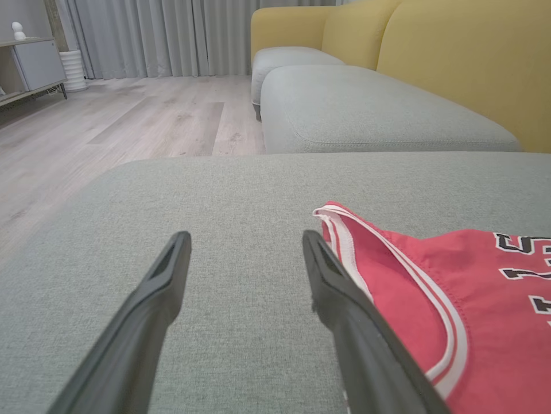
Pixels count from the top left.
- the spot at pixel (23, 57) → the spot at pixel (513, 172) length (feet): 9
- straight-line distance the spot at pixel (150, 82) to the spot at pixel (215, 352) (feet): 12
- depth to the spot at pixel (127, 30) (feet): 10
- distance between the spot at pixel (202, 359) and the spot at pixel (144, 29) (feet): 13
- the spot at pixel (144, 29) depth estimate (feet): 10
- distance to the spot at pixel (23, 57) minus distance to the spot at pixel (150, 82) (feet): -4
